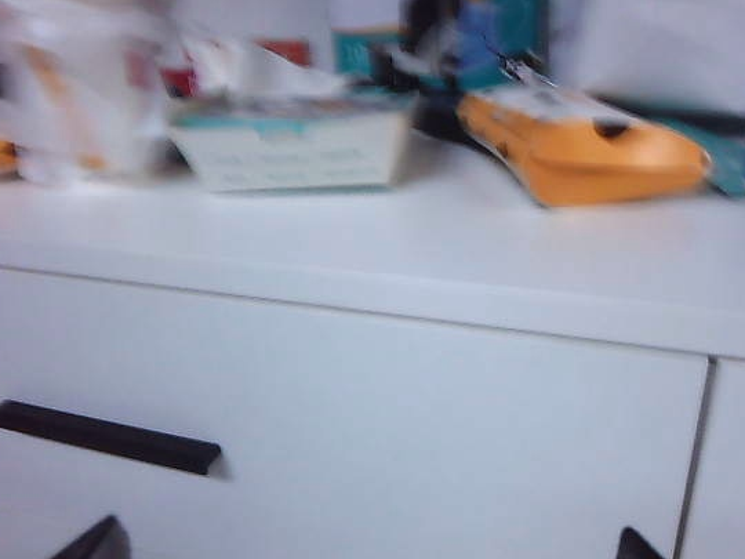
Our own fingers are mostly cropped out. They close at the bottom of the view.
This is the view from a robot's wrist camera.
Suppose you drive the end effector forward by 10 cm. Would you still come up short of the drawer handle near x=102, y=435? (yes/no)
yes

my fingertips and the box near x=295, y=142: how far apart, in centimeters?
27.1 cm

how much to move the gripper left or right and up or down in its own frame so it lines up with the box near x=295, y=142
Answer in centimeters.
6.6 cm left / 2.4 cm down

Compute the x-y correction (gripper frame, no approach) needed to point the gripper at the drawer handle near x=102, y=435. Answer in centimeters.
16.6 cm left / 15.6 cm down

